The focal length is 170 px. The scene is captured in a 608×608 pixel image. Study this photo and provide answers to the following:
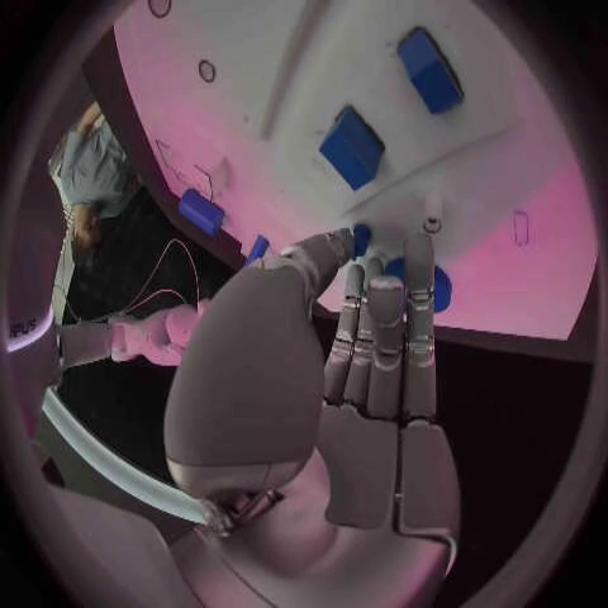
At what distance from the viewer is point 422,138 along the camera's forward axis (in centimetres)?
4.5

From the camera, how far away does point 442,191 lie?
2.46 inches

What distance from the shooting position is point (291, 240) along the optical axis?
0.190 metres

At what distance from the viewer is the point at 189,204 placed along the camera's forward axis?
191 mm

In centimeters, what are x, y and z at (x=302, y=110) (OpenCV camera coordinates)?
(-0.2, -7.4, 6.3)

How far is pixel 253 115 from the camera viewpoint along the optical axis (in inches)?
2.86

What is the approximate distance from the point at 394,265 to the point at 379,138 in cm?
8.8

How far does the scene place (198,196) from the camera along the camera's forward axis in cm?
19.7

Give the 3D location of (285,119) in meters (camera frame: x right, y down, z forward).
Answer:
(-0.011, -0.079, 0.072)

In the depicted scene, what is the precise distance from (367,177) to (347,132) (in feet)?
0.053

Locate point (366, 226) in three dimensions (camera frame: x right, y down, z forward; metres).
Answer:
(0.043, -0.045, 0.116)

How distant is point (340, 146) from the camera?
5.3cm

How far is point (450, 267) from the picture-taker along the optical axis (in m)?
0.098

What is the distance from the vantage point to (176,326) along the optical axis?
30.4cm
